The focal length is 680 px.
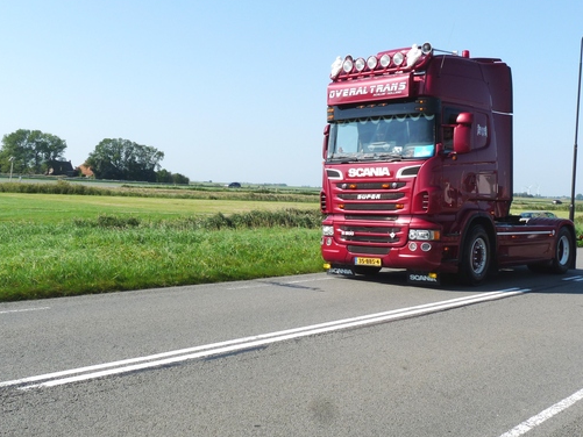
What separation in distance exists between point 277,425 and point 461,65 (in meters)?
8.97

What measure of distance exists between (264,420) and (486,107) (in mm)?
9295

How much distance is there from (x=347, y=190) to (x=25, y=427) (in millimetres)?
8246

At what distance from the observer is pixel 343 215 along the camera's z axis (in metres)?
12.1

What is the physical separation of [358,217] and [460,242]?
1.77 metres

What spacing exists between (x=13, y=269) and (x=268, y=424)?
7934 millimetres

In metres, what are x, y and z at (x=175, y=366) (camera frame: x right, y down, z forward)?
(-0.98, 1.25, 5.77)

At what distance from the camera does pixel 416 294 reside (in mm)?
10754

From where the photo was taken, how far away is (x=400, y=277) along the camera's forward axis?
13320mm

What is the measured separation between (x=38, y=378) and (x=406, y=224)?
278 inches

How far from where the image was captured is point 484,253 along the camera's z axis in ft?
40.4

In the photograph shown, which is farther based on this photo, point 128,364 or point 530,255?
point 530,255

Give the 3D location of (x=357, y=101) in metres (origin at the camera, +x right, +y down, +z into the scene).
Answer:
(1.17, -2.06, 11.89)

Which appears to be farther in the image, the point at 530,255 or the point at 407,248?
the point at 530,255

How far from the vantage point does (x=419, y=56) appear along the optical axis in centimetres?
1122

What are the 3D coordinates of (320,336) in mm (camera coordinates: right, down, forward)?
(308, 1240, 7167)

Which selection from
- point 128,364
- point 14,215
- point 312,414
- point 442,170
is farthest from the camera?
point 14,215

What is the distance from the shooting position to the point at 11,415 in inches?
174

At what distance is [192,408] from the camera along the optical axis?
4699 mm

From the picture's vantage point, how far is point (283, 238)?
19764 mm

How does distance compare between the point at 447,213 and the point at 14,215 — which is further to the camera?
the point at 14,215

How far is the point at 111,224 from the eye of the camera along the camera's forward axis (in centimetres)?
2974

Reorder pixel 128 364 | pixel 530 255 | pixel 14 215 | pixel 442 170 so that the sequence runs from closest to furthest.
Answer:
pixel 128 364, pixel 442 170, pixel 530 255, pixel 14 215
